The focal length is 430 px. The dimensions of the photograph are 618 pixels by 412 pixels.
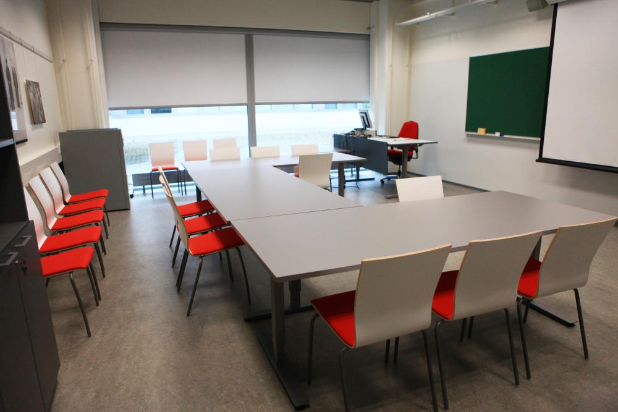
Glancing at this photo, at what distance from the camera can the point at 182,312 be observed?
3.09 m

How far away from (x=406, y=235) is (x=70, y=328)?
90.4 inches

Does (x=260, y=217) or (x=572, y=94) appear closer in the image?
(x=260, y=217)

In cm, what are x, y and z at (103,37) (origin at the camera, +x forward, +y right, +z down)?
(670, -324, -265)

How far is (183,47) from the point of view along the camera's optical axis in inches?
280

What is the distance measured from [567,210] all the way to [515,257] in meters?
1.10

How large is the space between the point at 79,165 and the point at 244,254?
3.04m

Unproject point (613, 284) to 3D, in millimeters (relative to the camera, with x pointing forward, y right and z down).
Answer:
(3430, 2455, 633)

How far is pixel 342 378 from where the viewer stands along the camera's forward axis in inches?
74.9

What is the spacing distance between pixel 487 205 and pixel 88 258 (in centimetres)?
276

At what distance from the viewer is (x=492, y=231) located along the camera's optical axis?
240 centimetres

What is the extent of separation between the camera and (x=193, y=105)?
7324 mm

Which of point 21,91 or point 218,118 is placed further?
point 218,118

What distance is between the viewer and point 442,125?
7574 mm

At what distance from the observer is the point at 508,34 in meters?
6.04

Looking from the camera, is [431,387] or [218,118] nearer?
[431,387]

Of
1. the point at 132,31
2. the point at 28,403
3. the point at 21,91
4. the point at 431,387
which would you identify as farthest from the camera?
the point at 132,31

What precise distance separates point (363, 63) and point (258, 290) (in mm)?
6300

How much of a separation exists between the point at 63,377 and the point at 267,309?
1312mm

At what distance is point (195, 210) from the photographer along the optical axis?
4.12m

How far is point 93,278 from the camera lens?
3205 millimetres

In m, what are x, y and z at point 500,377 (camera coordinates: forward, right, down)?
(2.31, 1.04, 0.93)

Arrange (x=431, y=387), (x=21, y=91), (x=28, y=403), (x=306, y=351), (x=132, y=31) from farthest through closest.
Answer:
(x=132, y=31)
(x=21, y=91)
(x=306, y=351)
(x=431, y=387)
(x=28, y=403)
